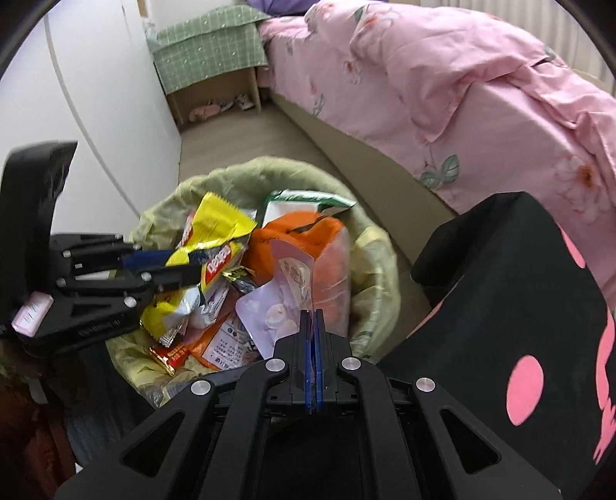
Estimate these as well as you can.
The estimated distance from the point at (306, 199) to the nightstand located at (208, 65) is 56.2 inches.
The pale pink pouch located at (285, 292) is at a depth of 5.8 inches.
Of the point at (306, 199) and the nightstand located at (208, 65), the camera is closer to the point at (306, 199).
The estimated depth of the point at (217, 181) from the camera is 8.0 inches.
The pale pink pouch located at (285, 292) lies at a distance from the point at (321, 55) of about 32.1 inches.
Along the camera's viewing axis, the point at (218, 97) is 53.0 inches out.
